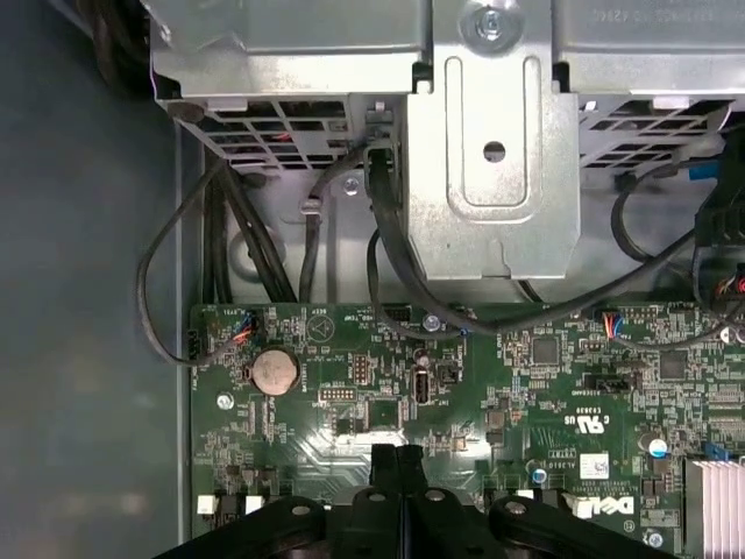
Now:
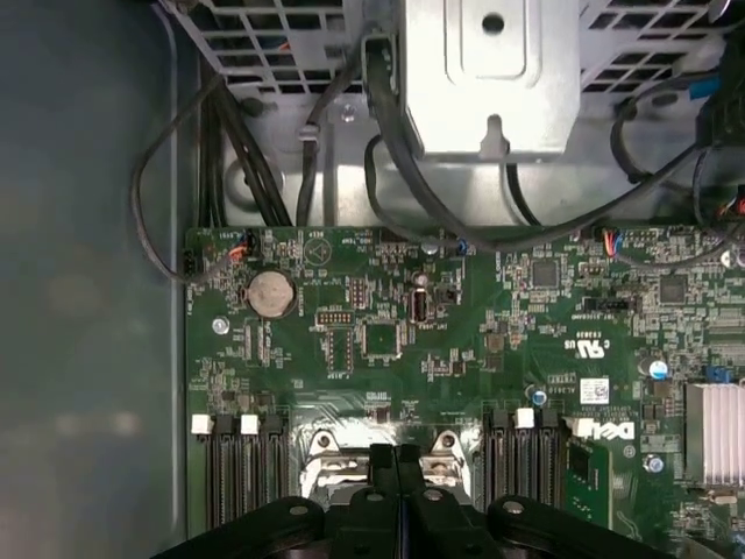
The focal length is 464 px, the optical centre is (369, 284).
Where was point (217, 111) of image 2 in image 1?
[220, 185]
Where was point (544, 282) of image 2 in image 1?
[544, 359]
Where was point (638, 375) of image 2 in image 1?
[638, 450]
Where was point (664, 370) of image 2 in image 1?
[663, 449]
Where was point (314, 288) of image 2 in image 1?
[318, 364]
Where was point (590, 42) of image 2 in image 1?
[591, 138]
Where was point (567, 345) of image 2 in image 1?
[567, 420]
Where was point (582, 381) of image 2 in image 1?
[582, 456]
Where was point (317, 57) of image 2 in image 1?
[319, 147]
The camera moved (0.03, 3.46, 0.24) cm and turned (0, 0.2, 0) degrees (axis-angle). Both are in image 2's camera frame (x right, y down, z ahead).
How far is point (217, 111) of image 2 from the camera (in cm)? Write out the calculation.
Match in image 1: (220, 185)
Lens distortion: small
With the camera's turn undone = (220, 185) rotated by (0, -0.2, 0) degrees = (218, 185)
Parallax in y = 185 - 111 = 74 px
Pixels from centre = 185 - 284 = -99 px
Depth = (focal length × move down - pixels from centre × move ahead) / parallax = (464 × 3.46 - (-99) × 0.24) / 74 = (1605.44 - (-23.76)) / 74 = 1629.2 / 74 = 22.0 cm
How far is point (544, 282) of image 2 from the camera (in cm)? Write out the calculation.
Match in image 1: (544, 359)
Lens distortion: small
With the camera's turn undone = (544, 359) rotated by (0, -0.2, 0) degrees = (542, 359)
Parallax in y = 359 - 282 = 77 px
Pixels from centre = 359 - 284 = 75 px
Depth = (focal length × move down - pixels from centre × move ahead) / parallax = (464 × 3.46 - 75 × 0.24) / 77 = (1605.44 - 18) / 77 = 1587.44 / 77 = 20.6 cm
